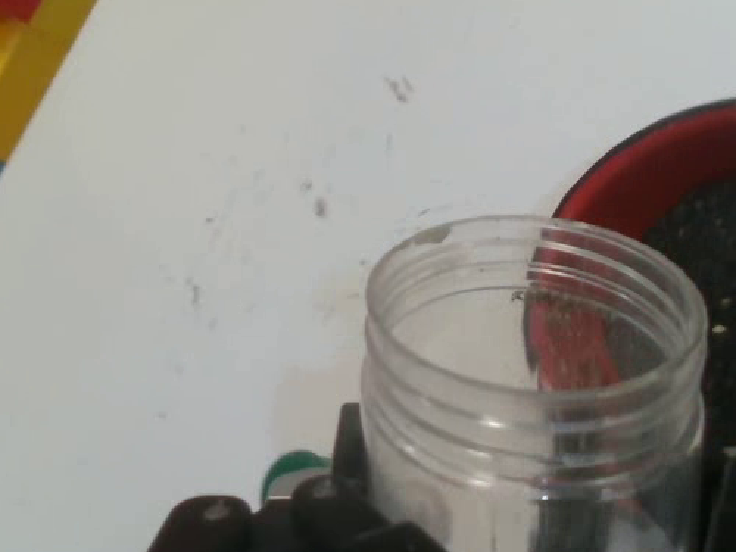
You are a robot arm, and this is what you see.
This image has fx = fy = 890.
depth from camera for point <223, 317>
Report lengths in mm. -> about 529mm
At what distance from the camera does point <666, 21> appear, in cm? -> about 42.0cm
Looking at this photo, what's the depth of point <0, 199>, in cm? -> about 68.0cm
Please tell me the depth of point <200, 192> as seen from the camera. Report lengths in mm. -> about 563mm
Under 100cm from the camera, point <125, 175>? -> yep
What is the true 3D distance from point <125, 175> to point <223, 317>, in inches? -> about 5.7in
